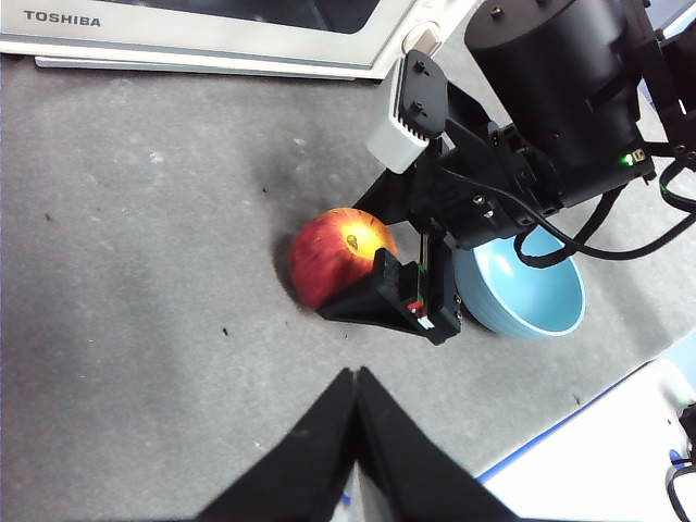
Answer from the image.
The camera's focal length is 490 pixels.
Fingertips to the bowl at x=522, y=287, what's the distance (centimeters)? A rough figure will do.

38

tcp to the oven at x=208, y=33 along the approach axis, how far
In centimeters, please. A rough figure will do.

29

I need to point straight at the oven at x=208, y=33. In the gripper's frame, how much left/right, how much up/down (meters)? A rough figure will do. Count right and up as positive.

[-0.11, 0.10]

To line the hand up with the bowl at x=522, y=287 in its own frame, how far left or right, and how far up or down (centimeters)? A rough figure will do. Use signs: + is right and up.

[16, -11]

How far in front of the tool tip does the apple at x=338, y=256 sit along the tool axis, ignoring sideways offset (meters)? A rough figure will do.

0.19

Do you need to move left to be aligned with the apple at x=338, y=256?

Yes.

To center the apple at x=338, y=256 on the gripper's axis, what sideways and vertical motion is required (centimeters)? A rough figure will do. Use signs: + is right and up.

[-1, -4]

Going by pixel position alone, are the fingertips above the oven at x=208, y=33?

No.

